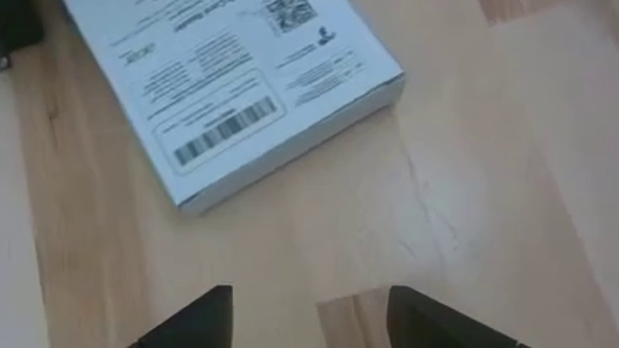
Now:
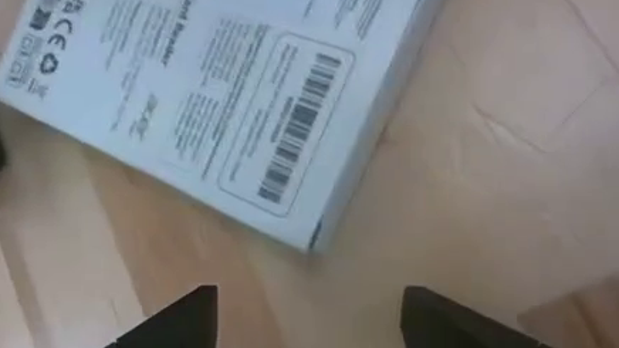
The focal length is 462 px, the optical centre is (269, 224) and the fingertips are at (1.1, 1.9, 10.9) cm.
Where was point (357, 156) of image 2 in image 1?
[247, 171]
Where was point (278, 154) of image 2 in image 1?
[203, 137]
